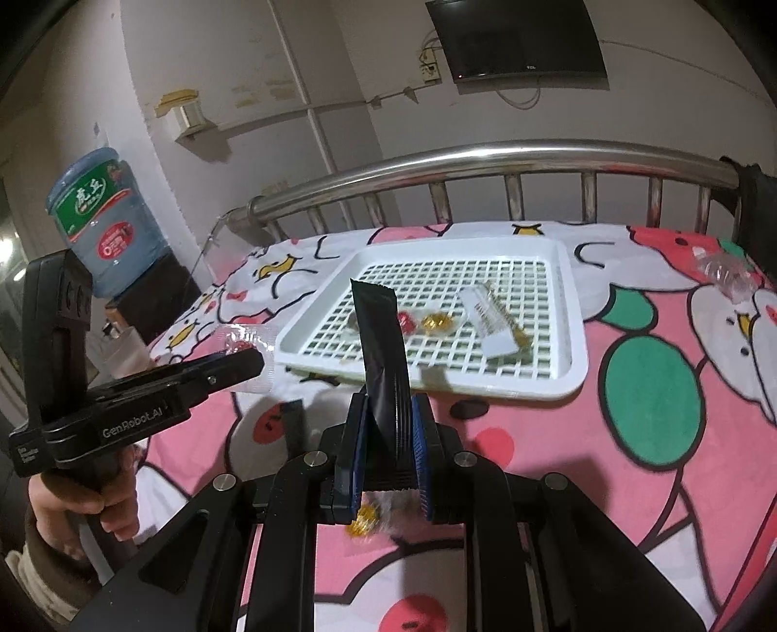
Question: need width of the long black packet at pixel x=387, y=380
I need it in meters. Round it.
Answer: ~0.02 meters

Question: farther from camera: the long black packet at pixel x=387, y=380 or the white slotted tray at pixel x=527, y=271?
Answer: The white slotted tray

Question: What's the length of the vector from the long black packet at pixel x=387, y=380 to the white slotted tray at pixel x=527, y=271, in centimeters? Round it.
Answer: ~29 centimeters

